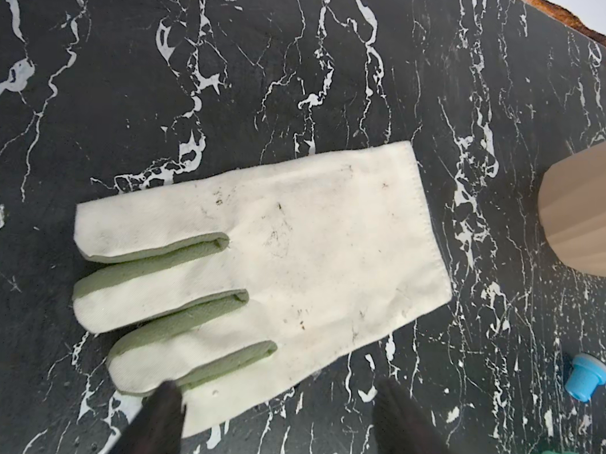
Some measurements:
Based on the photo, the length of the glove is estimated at 251mm.
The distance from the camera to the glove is 252mm.
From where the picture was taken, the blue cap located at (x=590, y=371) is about 343mm away.
